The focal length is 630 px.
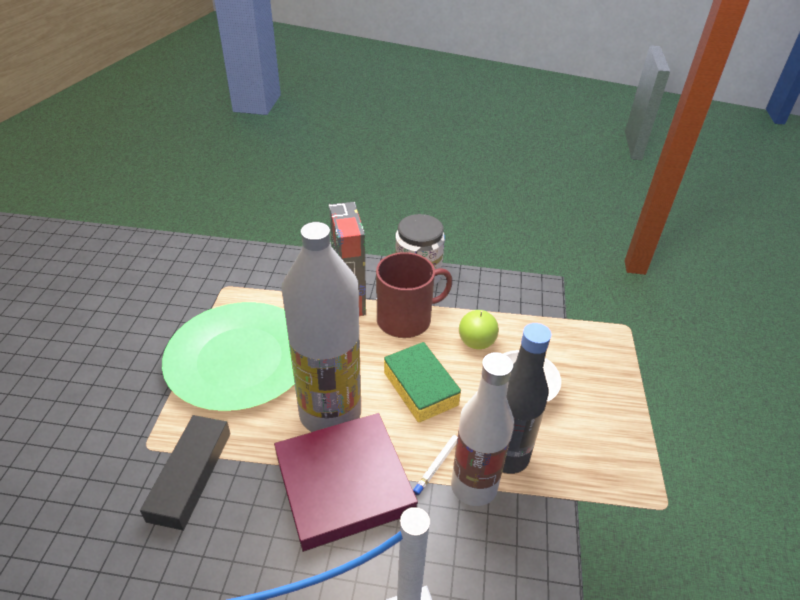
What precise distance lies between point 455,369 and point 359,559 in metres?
0.46

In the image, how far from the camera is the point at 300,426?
2.828ft

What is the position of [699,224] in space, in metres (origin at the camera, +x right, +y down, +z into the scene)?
(1.169, -0.295, 2.456)

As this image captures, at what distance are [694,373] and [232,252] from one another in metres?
1.44

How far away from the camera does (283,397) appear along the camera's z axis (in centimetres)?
89.8

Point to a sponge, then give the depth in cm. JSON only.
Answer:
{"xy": [421, 381], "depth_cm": 88.0}

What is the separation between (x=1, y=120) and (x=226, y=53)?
1105mm

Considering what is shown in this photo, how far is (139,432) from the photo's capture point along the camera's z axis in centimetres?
85.0

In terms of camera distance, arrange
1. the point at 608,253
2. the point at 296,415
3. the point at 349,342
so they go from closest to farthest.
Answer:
1. the point at 349,342
2. the point at 296,415
3. the point at 608,253

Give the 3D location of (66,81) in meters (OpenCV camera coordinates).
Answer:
(-1.695, -1.111, 3.199)

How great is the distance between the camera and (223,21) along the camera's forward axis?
276.4cm

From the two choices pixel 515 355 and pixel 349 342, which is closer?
pixel 349 342

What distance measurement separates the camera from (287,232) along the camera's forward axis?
7.726 ft

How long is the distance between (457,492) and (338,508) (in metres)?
0.15

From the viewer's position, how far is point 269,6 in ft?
9.49

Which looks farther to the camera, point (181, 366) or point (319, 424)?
point (181, 366)

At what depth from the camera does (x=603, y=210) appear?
251.2cm

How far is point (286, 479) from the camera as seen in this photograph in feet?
2.53
